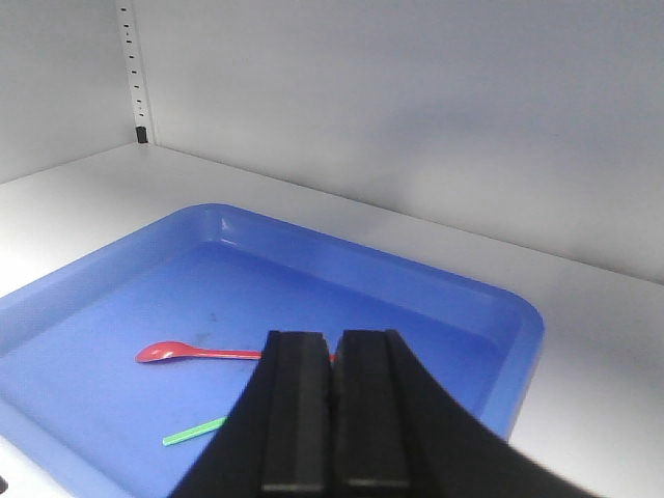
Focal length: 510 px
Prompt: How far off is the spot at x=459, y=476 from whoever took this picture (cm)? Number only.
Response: 6.8

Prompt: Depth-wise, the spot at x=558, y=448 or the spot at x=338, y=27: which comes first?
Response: spot at x=558, y=448

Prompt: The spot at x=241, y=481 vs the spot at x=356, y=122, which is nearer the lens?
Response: spot at x=241, y=481

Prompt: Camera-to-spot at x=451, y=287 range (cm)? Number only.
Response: 37.4

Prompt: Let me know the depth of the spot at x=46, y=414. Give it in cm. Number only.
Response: 30.0

